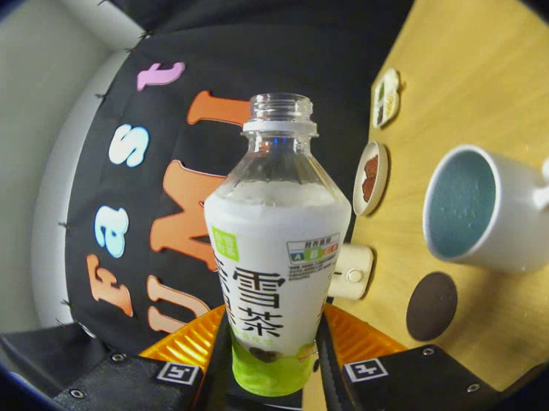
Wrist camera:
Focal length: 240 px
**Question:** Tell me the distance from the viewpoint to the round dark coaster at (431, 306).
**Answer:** approx. 8.2 inches

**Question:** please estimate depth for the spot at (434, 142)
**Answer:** approx. 12.0 inches

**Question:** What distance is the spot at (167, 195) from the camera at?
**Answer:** approx. 30.3 inches

